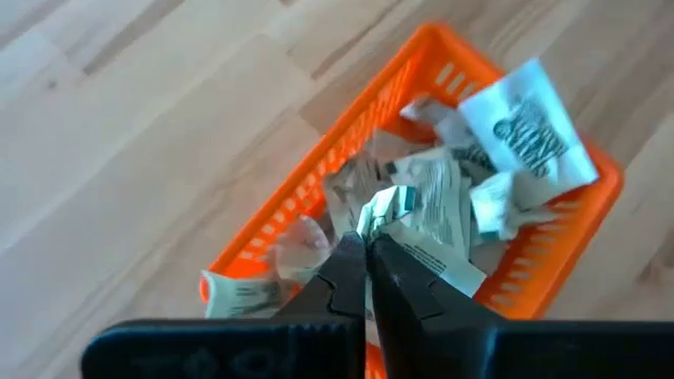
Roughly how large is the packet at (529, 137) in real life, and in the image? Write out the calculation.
Real span ≈ 6.0 cm
Opposite edges: (496, 82), (563, 192)
Span in the image = √((563 - 496)² + (192 - 82)²) = 129 px
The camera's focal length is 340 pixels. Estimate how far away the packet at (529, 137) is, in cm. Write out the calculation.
Depth = focal length · real span / span in the image = 340 · 6.0 / 129 = 15.8 cm
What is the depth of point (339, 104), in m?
0.203
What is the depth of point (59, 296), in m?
0.173
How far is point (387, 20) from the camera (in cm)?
21.5
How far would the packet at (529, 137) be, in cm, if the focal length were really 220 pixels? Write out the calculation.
Depth = focal length · real span / span in the image = 220 · 6.0 / 129 = 10.2 cm
